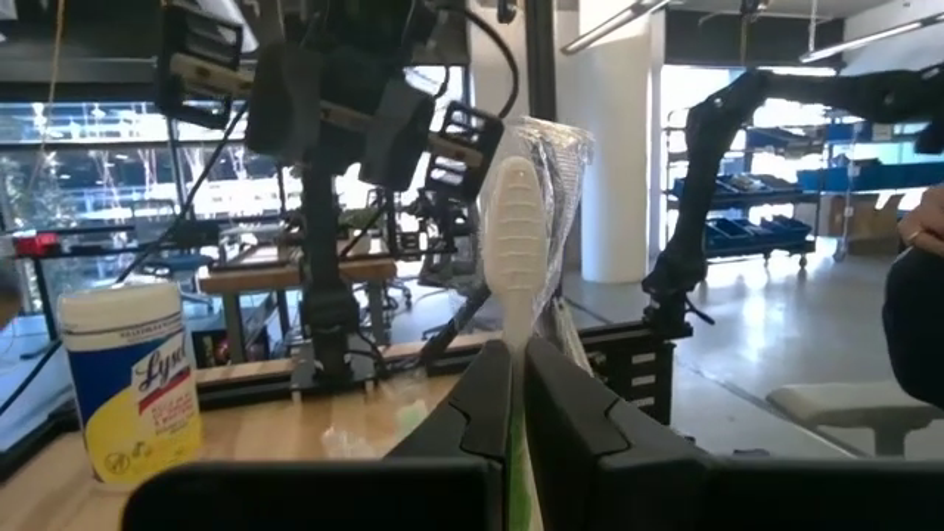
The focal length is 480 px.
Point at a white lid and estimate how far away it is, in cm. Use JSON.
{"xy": [115, 307], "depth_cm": 48.1}
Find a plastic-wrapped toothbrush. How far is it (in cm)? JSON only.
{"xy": [516, 211], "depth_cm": 9.7}
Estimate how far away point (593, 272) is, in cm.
490.2
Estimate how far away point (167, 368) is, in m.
0.515
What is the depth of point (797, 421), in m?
0.720
